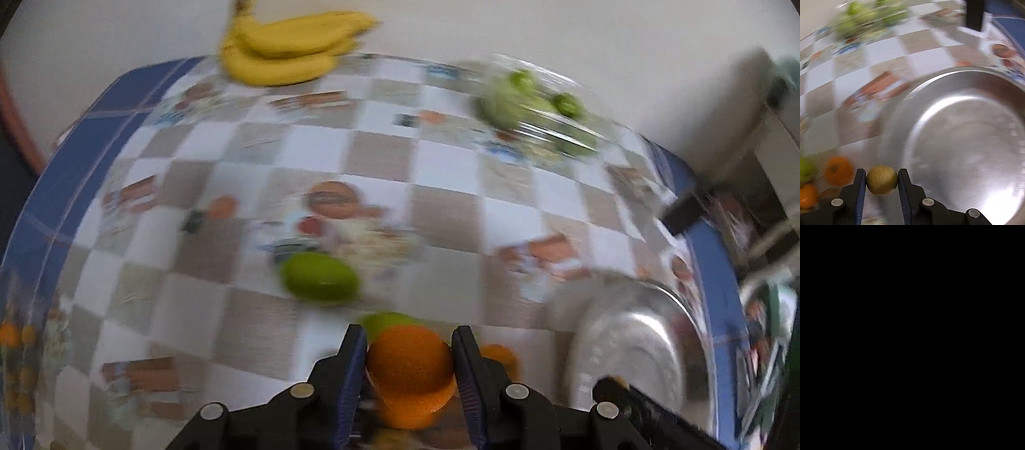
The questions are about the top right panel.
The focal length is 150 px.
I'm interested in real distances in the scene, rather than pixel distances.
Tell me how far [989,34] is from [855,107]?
11.74 inches

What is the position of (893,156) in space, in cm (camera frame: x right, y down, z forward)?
(-2.0, 4.7, 16.2)

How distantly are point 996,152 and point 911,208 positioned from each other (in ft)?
0.483

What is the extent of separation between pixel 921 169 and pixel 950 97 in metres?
0.098

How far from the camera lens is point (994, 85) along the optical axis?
18.7cm

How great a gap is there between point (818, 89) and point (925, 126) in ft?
0.660

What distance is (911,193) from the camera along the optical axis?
81 mm

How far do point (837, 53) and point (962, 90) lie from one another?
0.809 ft

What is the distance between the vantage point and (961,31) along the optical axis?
232 mm

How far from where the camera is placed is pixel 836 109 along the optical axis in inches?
8.55

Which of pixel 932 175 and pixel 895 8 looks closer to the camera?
pixel 932 175

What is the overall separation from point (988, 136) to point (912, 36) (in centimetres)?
21.6

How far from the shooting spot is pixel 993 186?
0.501 ft

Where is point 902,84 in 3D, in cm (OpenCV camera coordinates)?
(-1.3, -4.0, 22.3)

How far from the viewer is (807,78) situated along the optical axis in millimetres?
259

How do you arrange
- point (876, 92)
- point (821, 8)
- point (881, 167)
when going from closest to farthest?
point (881, 167)
point (876, 92)
point (821, 8)

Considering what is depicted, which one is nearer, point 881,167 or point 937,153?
point 881,167

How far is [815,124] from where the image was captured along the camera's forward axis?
0.210 metres

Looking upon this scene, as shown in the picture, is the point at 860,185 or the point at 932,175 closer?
the point at 860,185

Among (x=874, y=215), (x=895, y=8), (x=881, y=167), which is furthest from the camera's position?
(x=895, y=8)

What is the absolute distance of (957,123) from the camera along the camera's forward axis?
0.189m

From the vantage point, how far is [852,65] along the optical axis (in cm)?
25.2

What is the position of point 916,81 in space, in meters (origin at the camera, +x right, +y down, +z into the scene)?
(0.007, -0.046, 0.224)
